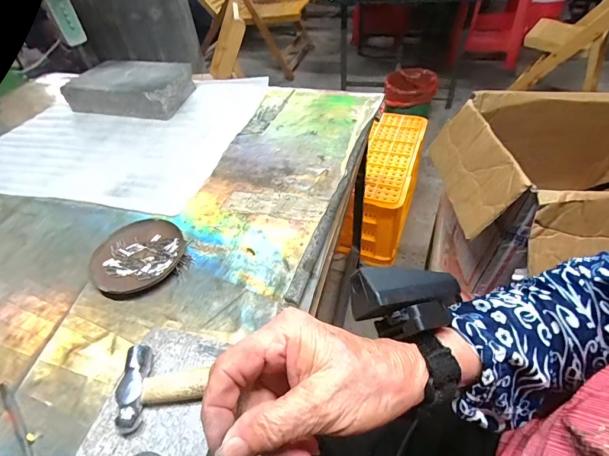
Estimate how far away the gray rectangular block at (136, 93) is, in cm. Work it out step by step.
Endpoints: (63, 86), (192, 92)
Actual size: about 28.3 cm
Apparent size = sqrt((192 - 63)^2 + (92 - 86)^2) = 129 px
Focal length: about 350 px
Distance from the camera = focal length * actual size / apparent size = 350 * 28.3 / 129 = 76.8 cm
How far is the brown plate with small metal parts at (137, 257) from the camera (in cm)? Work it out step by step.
Endpoints: (90, 280), (183, 234)
Actual size: about 13.4 cm
Apparent size = sqrt((183 - 90)^2 + (280 - 234)^2) = 104 px
Distance from the camera = focal length * actual size / apparent size = 350 * 13.4 / 104 = 45.1 cm
